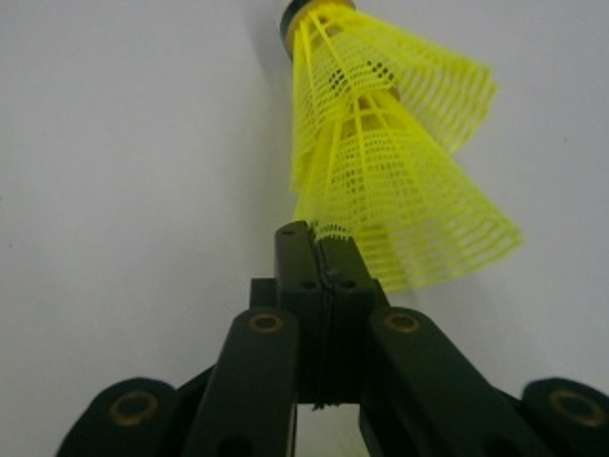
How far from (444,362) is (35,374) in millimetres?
119

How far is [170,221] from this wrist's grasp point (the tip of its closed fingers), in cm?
5.3

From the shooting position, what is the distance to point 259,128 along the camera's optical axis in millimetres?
151

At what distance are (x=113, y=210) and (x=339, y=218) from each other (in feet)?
0.26

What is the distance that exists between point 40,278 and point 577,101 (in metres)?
0.22

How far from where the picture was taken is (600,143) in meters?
0.18

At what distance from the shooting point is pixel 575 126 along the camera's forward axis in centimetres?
18.2

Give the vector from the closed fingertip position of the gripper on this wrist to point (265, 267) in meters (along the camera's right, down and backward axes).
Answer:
(-0.014, 0.005, -0.028)

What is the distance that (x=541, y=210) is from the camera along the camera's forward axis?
6.67 inches

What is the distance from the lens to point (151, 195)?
0.450 feet

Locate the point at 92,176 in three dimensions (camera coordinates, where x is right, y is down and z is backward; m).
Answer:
(-0.071, -0.018, -0.134)

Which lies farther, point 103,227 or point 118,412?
point 103,227

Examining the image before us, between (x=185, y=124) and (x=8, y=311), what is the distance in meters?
0.08

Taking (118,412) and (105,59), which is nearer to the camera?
(118,412)

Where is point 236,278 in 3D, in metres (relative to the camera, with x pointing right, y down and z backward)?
(-0.023, 0.017, -0.138)

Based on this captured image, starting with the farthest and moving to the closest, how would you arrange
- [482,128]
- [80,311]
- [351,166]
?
[482,128] > [80,311] > [351,166]

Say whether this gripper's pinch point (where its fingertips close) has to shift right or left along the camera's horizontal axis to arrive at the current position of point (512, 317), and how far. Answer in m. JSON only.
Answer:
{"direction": "right", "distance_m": 0.076}

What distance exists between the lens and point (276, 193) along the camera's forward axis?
14.7 cm

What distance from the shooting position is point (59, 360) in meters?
0.12

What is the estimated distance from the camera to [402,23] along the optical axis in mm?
174

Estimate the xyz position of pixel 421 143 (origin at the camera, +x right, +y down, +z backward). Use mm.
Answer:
(29, -21, -106)

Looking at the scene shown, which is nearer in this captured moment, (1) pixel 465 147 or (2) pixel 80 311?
(2) pixel 80 311

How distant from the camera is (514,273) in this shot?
0.528 feet

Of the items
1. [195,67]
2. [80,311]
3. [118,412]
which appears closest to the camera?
[118,412]

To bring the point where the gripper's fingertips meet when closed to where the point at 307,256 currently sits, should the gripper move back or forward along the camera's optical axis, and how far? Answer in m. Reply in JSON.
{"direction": "back", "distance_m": 0.022}

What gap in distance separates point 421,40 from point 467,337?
0.12 metres

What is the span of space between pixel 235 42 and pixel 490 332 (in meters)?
0.14
